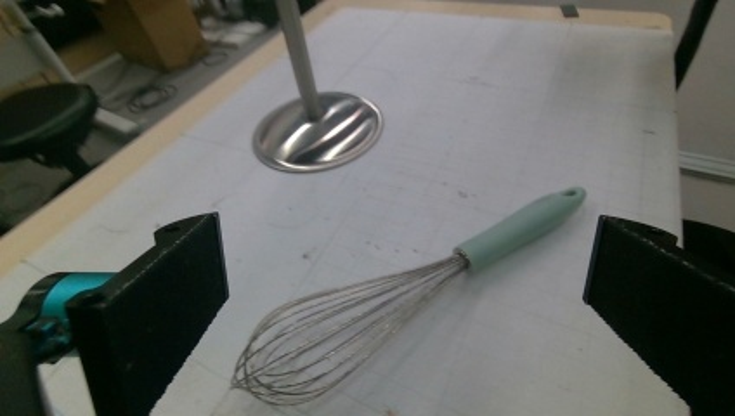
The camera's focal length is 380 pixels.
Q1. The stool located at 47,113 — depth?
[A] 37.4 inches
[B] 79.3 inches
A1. [A] 37.4 inches

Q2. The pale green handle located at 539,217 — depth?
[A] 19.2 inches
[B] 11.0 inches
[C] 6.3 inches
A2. [B] 11.0 inches

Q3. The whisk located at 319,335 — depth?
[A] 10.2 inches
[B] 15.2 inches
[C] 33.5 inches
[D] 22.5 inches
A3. [A] 10.2 inches

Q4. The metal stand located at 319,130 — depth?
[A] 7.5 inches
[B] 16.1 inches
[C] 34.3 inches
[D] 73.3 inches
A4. [B] 16.1 inches

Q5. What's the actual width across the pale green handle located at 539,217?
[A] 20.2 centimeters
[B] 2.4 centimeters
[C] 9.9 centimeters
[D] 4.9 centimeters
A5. [B] 2.4 centimeters

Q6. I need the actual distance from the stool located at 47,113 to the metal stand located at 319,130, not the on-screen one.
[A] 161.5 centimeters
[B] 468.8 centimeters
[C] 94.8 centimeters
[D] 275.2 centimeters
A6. [C] 94.8 centimeters

